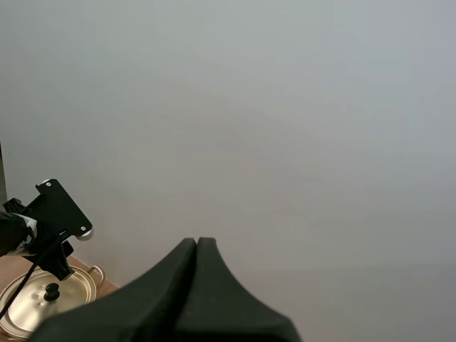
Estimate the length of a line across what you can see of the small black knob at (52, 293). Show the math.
Physical size ≈ 3.5 cm
Edges: (52, 283), (52, 301)
Size in the image = 301 - 283 = 18 px
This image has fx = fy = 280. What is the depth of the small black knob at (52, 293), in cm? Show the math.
Depth = focal length × physical size / size in the image = 280 × 3.5 / 18 = 54.4 cm
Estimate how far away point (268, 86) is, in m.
0.420
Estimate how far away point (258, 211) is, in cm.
48.7
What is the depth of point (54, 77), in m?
0.570
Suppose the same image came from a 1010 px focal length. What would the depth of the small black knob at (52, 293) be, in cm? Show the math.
Depth = focal length × physical size / size in the image = 1010 × 3.5 / 18 = 196.4 cm
